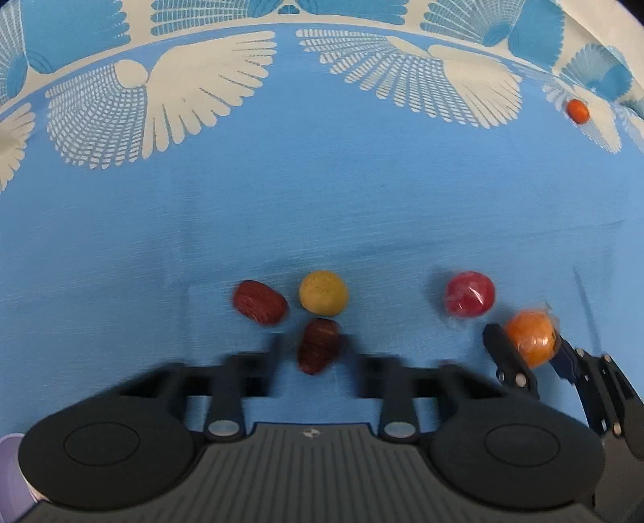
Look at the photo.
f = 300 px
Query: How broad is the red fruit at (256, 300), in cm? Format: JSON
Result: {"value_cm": 2.0}
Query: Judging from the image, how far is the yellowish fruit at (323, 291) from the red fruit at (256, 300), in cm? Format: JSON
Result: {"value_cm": 3.7}
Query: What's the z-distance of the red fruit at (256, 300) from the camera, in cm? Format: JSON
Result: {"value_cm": 16.2}
